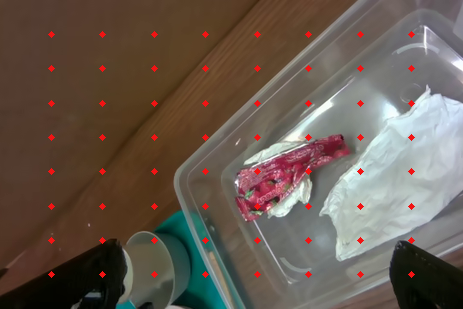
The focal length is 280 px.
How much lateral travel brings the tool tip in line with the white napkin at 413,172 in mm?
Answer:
151 mm to the right
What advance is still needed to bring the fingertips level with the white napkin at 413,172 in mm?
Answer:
about 165 mm
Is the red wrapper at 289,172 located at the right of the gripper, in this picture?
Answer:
yep
